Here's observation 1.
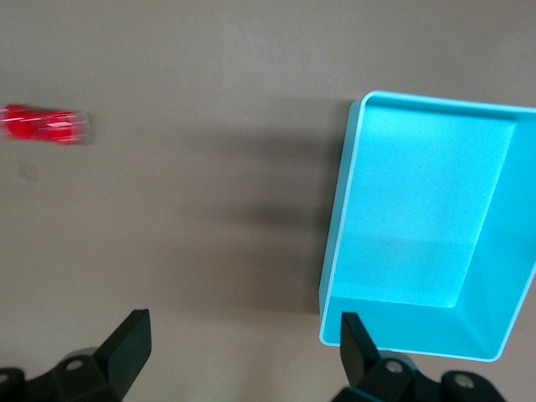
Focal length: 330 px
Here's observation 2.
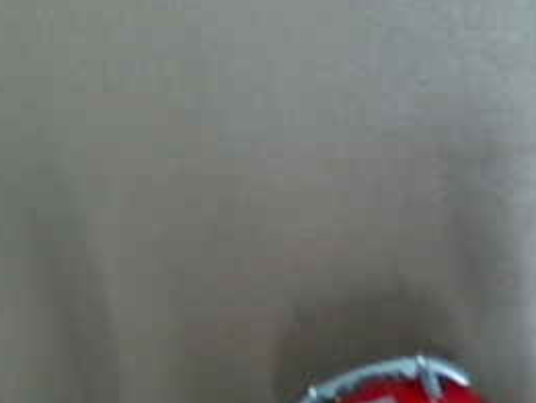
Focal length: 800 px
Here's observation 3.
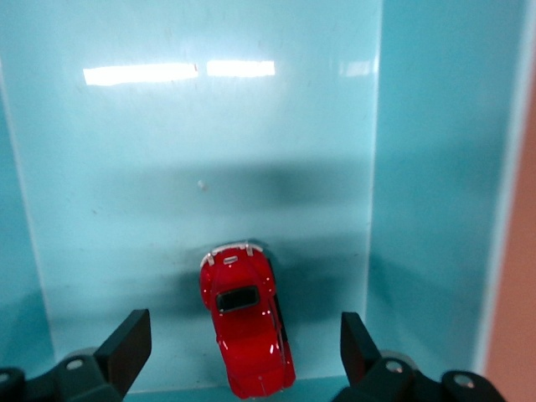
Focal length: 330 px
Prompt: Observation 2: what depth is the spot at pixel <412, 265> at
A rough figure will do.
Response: 0.18 m.

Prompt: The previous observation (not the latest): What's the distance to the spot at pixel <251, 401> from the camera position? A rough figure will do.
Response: 0.18 m.

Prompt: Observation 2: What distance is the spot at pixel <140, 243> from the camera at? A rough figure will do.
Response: 0.18 m.

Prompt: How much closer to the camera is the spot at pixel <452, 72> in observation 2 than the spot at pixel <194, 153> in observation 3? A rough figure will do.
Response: 0.03 m.

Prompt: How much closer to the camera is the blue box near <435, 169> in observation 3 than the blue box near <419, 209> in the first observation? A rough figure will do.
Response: 0.32 m.

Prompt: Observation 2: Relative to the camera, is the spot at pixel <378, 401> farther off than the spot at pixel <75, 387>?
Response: No.

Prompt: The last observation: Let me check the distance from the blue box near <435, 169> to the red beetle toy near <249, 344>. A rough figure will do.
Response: 0.14 m.

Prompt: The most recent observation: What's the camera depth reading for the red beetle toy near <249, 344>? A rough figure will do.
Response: 0.19 m.

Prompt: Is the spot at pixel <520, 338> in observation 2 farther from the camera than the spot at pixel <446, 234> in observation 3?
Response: Yes.

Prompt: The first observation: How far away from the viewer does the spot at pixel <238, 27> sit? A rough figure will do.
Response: 0.41 m.

